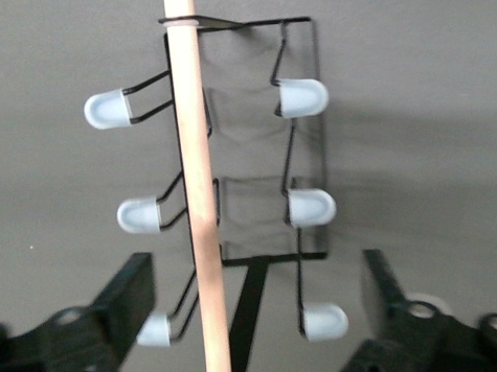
### Is the gripper's aim off the rod by no more than 2.3 centimetres? Return a boolean.
False

### I need to point straight at the pale-tipped pegs. How much left/right, how much up/down (centimetres)?
The offset is 2.0 centimetres right and 7.4 centimetres up.

### What distance along the pointing axis separates the jaws from the rod (centimetres)?
Around 4.0 centimetres forward.

### How far does the hand have to reach forward to get level with the pale-tipped pegs (centimetres)?
Something like 5.7 centimetres.

